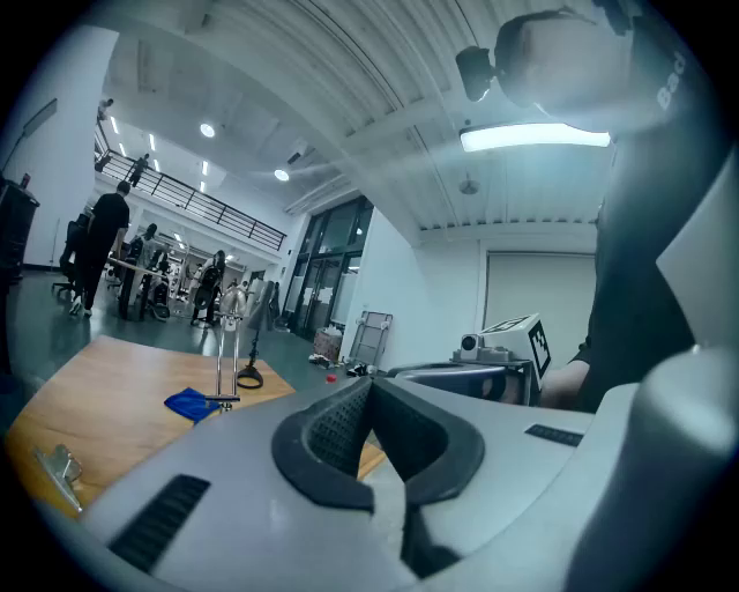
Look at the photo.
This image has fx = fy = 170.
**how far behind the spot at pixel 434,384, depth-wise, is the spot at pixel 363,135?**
1.2 metres

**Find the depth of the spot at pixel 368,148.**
1.5 metres

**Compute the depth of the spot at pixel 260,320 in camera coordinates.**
0.7 metres

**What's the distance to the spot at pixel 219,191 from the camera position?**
4.0 metres

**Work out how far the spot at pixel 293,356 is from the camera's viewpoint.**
2.9 metres

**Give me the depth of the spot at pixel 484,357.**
0.2 metres

